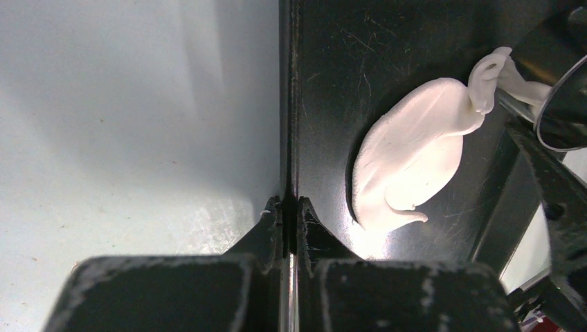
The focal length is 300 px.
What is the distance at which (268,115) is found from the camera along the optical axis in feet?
0.422

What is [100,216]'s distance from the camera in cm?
11.6

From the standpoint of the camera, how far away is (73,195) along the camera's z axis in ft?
0.354

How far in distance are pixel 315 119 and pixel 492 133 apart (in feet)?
0.475

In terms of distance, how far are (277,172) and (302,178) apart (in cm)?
1.4

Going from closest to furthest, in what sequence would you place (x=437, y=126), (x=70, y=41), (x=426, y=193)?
(x=70, y=41)
(x=437, y=126)
(x=426, y=193)

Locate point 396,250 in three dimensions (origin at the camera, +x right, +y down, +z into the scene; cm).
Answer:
(7.5, 6.3, 22.0)

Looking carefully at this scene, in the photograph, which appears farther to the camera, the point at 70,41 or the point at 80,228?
the point at 80,228

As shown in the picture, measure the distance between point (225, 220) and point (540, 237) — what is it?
1.390 feet

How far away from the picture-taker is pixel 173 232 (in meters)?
0.134

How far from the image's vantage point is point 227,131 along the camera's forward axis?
0.405ft

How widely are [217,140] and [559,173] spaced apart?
0.509 ft

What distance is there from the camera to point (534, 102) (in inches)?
5.96

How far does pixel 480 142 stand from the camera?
20.5cm

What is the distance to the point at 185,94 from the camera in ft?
0.360

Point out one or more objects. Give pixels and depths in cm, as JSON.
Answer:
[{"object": "dough", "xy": [409, 159], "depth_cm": 16.9}, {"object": "round steel cup", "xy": [560, 104], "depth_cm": 14.4}]

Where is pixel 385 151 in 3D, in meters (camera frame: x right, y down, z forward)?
(0.049, -0.008, 0.161)

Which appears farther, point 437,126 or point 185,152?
point 437,126
